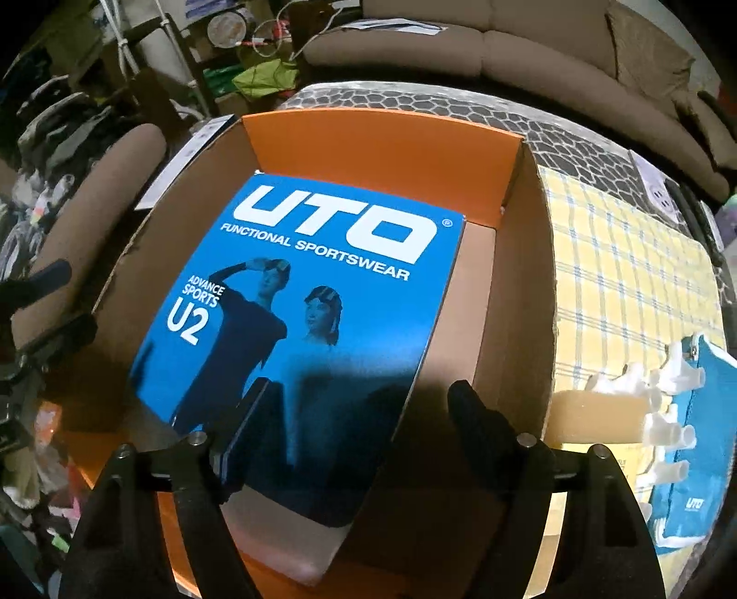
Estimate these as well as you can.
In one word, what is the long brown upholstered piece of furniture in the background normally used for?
Sitting
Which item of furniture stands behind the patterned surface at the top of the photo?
A brown sofa.
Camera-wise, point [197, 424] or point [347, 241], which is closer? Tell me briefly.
Out of point [197, 424] and point [347, 241], closest to the camera is point [197, 424].
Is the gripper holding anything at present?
No, the gripper's jaws are open and do not appear to be holding anything.
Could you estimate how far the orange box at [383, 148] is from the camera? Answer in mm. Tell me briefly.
The estimated depth of the orange box at [383, 148] from the camera is 191 mm.
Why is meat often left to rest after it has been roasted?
Resting allows the juices to redistribute, so that the meat loses less moisture when it is carved.
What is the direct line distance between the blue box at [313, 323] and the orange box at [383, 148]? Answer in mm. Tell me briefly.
Going straight from the blue box at [313, 323] to the orange box at [383, 148] covers 144 mm.
